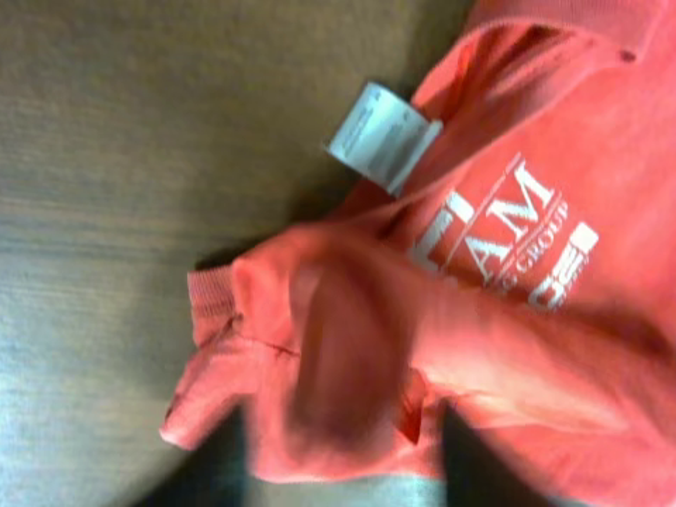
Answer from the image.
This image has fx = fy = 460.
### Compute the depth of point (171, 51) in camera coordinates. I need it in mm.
Approximately 177 mm.

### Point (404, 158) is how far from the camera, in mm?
I'd estimate 195 mm.

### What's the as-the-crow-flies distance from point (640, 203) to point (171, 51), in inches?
About 8.7 in, straight-line.

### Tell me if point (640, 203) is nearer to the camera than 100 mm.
no

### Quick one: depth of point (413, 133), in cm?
Approximately 19.3 cm.

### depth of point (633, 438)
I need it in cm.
Its depth is about 25.3 cm.

